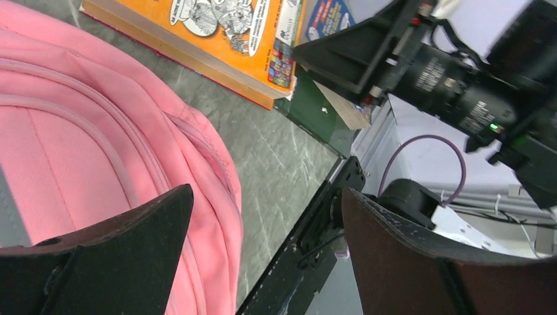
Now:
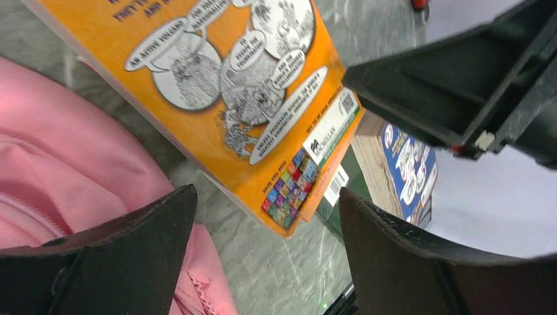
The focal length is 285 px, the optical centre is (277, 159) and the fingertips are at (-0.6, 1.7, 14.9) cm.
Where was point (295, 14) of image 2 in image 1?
out of view
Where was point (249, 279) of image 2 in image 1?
[241, 162]
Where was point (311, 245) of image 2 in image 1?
[284, 137]
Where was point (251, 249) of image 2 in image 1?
[235, 139]
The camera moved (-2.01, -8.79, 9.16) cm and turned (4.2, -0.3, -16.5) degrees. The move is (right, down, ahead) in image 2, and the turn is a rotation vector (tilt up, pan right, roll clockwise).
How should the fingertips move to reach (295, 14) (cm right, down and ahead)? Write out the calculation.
In image 1: out of view, so can't triangulate
Depth by eye ≈ 17.4 cm
Right of the camera = (x − centre x) × depth ÷ focal length = (295 − 277) × 17.4 ÷ 285 = 1.1 cm
Down from the camera = (y − centre y) × depth ÷ focal length = (14 − 159) × 17.4 ÷ 285 = -8.9 cm
From the fingertips = (right, down, depth) − fingertips = (1.1, -8.9, 17.4) − (-0.6, 1.7, 14.9) = (1.7, -10.6, 2.5) cm
Between the fingers? no
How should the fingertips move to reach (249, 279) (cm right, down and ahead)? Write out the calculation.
In image 1: (241, 162)
Lens distortion: small
Without the rotation = (241, 162) rotated by (-4.2, 0.3, 16.5) degrees = (240, 172)
Parallax in y = 172 − 279 = -107 px
Pixels from centre = 172 − 159 = 13 px
Depth = (focal length × move down − pixels from centre × move ahead) ÷ parallax = (285 × (-8.79) − 13 × 9.16) ÷ (-107) = (-2505.15 − 119.08) ÷ (-107) = -2624.23 ÷ (-107) = 24.5 cm
Right of the camera = (x − centre x) × depth ÷ focal length = (249 − 277) × 24.5 ÷ 285 = -2.4 cm
Down from the camera = (y − centre y) × depth ÷ focal length = (279 − 159) × 24.5 ÷ 285 = 10.3 cm
From the fingertips = (right, down, depth) − fingertips = (-2.4, 10.3, 24.5) − (-0.6, 1.7, 14.9) = (-1.8, 8.6, 9.6) cm
Between the fingers? no
